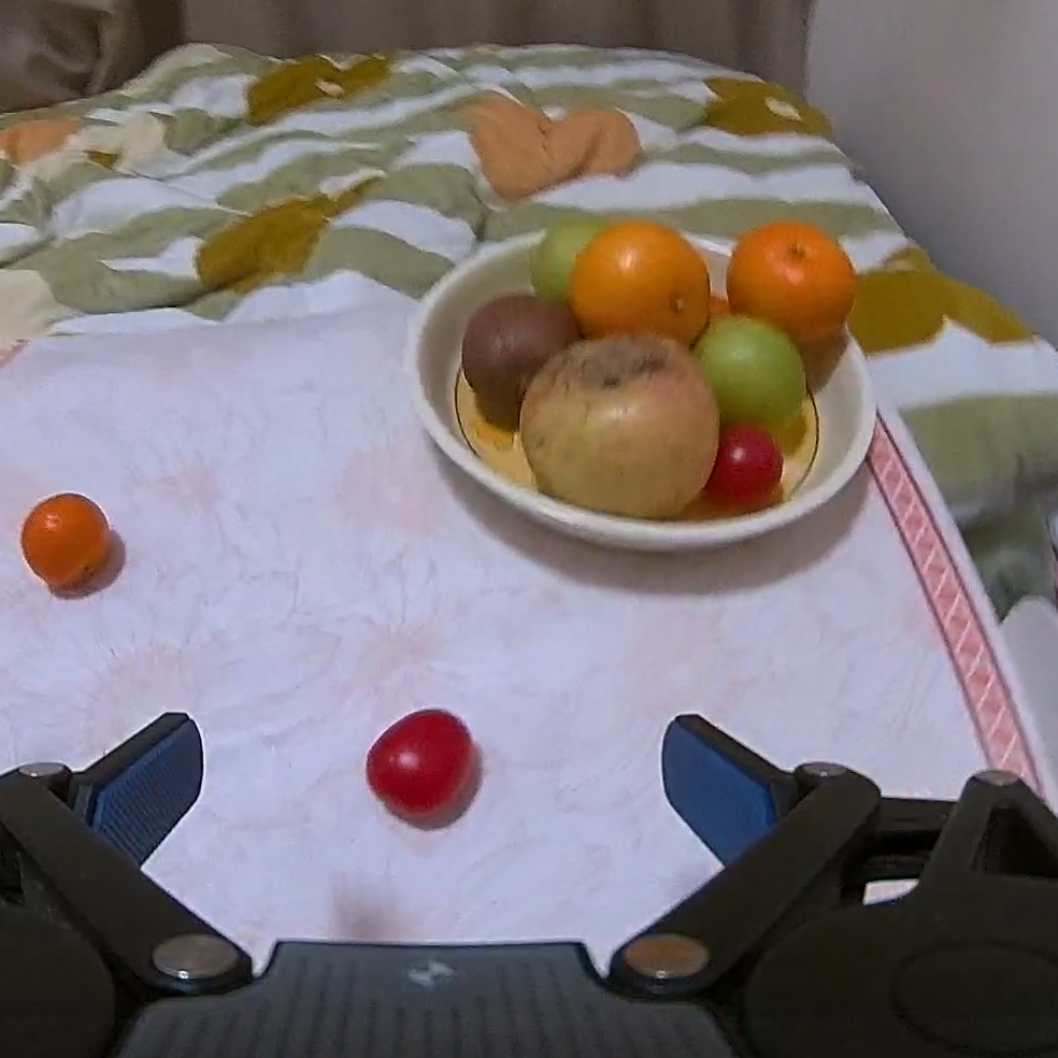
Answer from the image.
Give me the width of the tomato located at (419, 763), please. -> About 34 millimetres.
For this photo, is the bowl located at (849, 409) or the tomato located at (419, 763) closer to the camera? -> The tomato.
